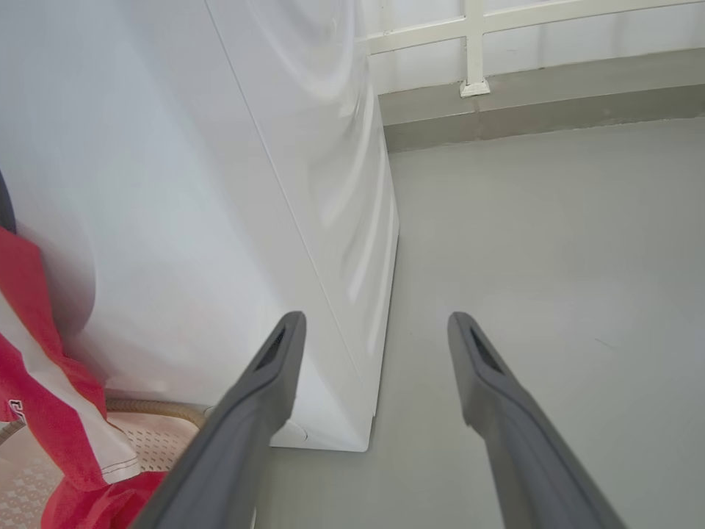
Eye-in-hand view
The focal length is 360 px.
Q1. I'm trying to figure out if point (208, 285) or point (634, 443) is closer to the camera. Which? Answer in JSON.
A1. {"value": "point (208, 285)"}

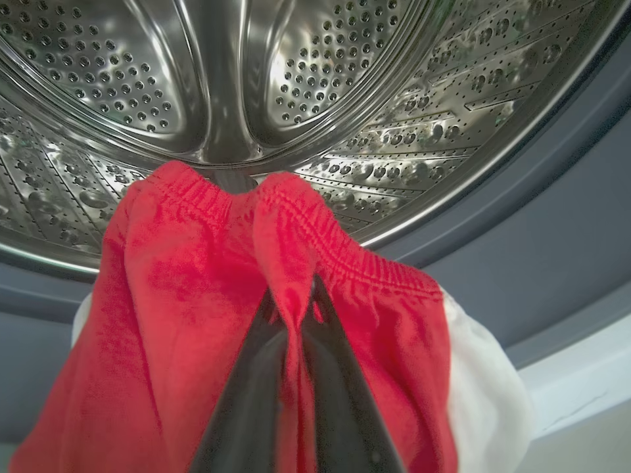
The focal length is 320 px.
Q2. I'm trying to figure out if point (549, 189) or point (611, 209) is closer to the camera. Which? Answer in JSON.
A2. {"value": "point (611, 209)"}

